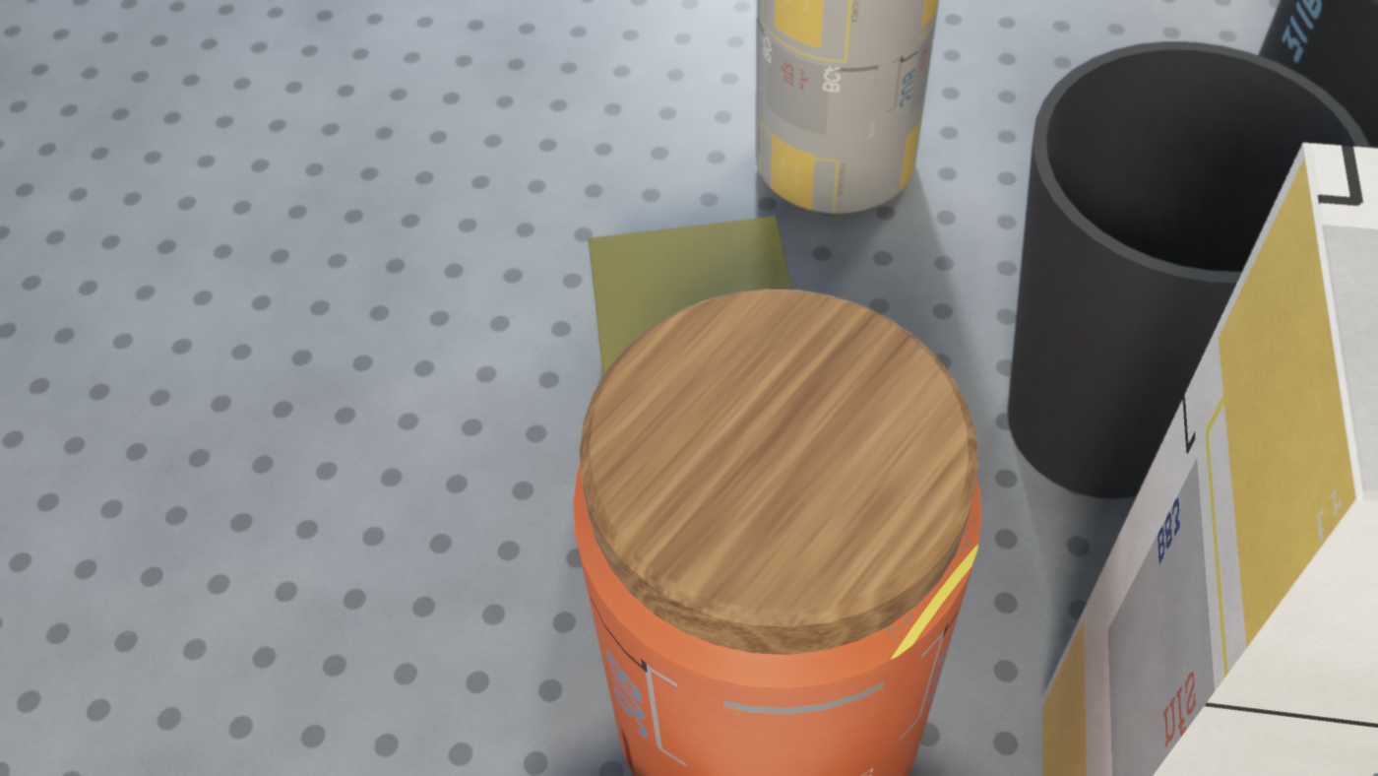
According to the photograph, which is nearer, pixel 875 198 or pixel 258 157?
pixel 875 198

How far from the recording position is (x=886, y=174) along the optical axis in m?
0.424

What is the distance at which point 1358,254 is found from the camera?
6.67 inches

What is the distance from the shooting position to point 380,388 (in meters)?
0.406

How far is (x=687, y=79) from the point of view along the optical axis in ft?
1.568

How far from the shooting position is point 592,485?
0.760ft

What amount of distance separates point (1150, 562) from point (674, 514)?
0.088m

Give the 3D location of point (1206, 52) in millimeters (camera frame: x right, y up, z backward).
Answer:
(123, 80, -320)

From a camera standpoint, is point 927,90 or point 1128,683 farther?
point 927,90

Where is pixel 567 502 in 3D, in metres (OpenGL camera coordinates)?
(-0.034, -0.032, -0.381)

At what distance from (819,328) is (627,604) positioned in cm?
6.1

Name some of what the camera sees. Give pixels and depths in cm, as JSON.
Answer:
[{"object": "cup", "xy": [1164, 193], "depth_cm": 35.3}]

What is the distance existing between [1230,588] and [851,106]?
23.2 centimetres

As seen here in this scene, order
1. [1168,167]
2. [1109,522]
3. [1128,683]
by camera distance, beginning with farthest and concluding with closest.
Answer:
[1109,522] → [1168,167] → [1128,683]

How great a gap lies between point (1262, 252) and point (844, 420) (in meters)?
0.074

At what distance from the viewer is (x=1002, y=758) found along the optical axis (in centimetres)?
33.4

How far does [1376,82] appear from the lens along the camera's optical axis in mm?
368

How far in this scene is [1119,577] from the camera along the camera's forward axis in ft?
0.876
